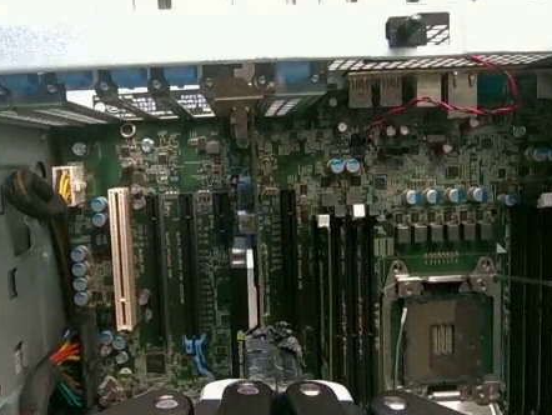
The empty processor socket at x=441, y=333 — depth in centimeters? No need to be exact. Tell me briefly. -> Looking through the camera, the empty processor socket at x=441, y=333 is about 32 cm away.
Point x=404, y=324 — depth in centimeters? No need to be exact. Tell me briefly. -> Looking through the camera, point x=404, y=324 is about 31 cm away.
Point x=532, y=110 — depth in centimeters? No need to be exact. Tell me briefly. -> Looking through the camera, point x=532, y=110 is about 31 cm away.
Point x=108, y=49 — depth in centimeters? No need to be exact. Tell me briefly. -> Looking through the camera, point x=108, y=49 is about 15 cm away.
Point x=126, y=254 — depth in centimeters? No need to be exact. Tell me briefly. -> Looking through the camera, point x=126, y=254 is about 29 cm away.
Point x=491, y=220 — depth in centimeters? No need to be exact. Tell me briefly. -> Looking through the camera, point x=491, y=220 is about 31 cm away.
